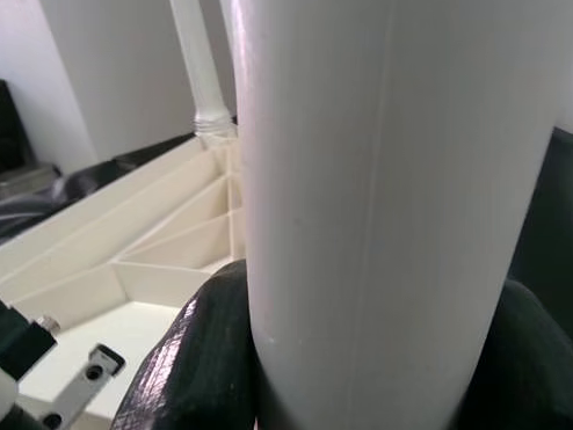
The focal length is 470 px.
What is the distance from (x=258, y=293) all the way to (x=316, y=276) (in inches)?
0.42

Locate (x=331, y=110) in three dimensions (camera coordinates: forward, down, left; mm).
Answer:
(52, -11, -5)

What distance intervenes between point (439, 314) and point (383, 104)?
0.082 ft

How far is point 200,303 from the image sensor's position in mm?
68

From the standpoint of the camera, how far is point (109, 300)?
0.423 meters

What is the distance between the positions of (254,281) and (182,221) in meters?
0.506

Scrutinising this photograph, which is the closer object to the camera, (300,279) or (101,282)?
(300,279)

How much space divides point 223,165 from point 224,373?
597 millimetres

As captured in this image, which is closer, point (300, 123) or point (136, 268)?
point (300, 123)

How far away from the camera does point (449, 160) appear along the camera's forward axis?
51 millimetres

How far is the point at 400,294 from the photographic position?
0.053 m

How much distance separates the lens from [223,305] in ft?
0.219

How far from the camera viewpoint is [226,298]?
2.68 inches

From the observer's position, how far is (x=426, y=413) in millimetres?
60

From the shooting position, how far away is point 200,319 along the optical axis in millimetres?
65

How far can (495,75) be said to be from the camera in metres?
0.050

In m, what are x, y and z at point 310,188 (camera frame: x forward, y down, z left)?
(0.053, -0.003, -0.003)

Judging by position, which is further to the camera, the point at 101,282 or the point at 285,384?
the point at 101,282

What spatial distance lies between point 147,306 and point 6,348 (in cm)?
24.6

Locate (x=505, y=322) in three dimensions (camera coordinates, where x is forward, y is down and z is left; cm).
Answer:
(6.3, 1.5, -3.0)
